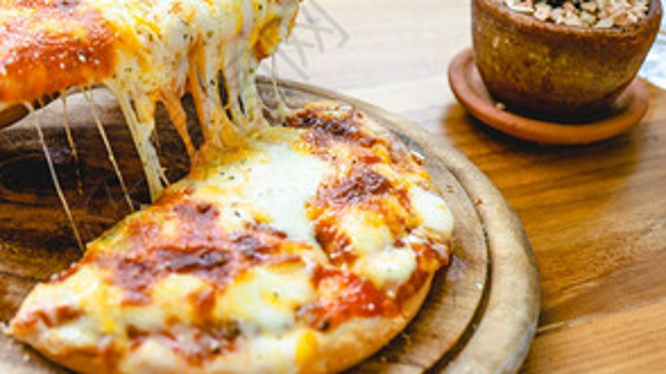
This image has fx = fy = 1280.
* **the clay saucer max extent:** 9.9 cm
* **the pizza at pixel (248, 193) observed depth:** 58.0 cm
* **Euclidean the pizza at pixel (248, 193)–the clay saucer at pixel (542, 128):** 18.4 cm
